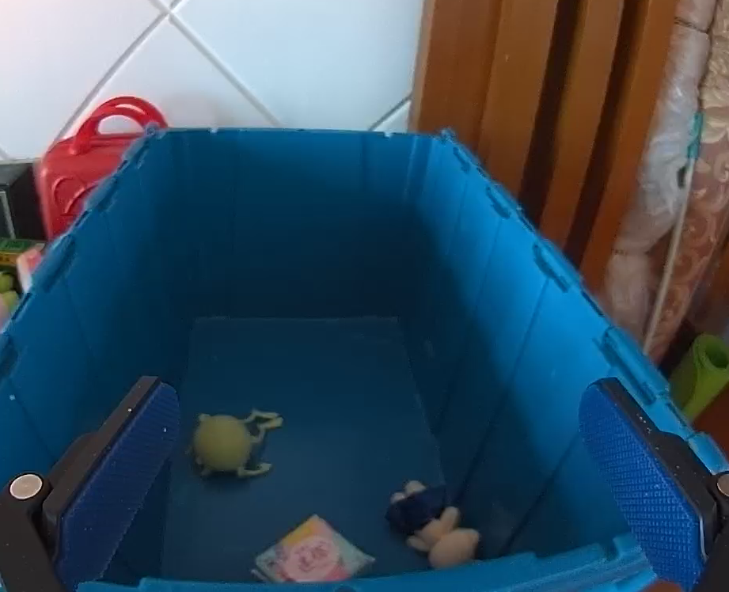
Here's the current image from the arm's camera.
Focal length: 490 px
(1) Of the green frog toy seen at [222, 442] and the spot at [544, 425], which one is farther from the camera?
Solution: green frog toy seen at [222, 442]
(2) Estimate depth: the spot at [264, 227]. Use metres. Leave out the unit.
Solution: 0.653
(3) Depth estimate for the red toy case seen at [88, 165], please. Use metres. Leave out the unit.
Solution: 0.636
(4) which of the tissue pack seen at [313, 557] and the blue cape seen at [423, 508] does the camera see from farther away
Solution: blue cape
